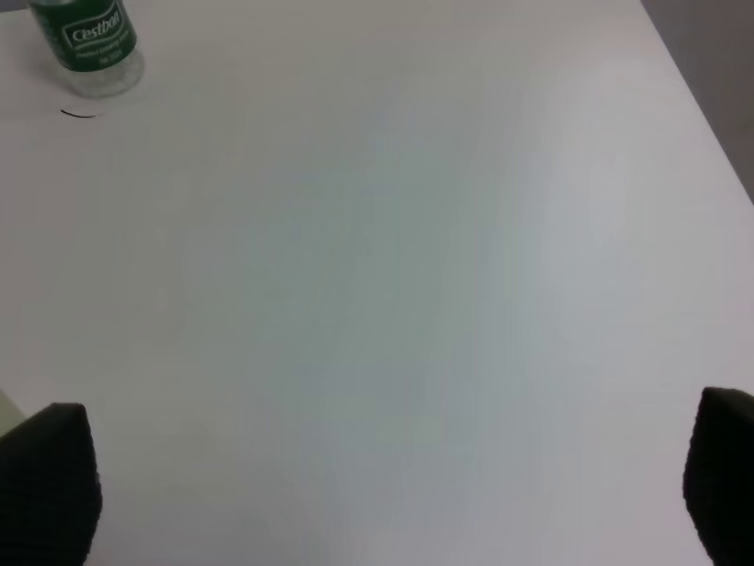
After going 20 cm forward, am I still short of the green label at column 85, row 41?
yes
Where does the green label at column 85, row 41 sit laterally compared with the fingertips (centimetres)?
left: 17.5 cm
camera view, up or down, to get the fingers pointed at the green label at column 85, row 41
up
